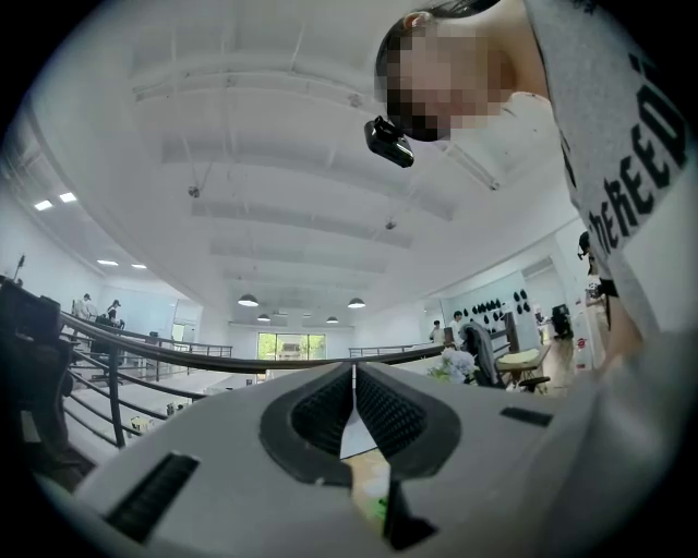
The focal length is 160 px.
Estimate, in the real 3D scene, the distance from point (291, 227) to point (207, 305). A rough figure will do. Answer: 4.5 metres.
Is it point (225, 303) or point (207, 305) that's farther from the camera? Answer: Point (225, 303).
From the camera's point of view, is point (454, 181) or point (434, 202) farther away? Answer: Point (434, 202).
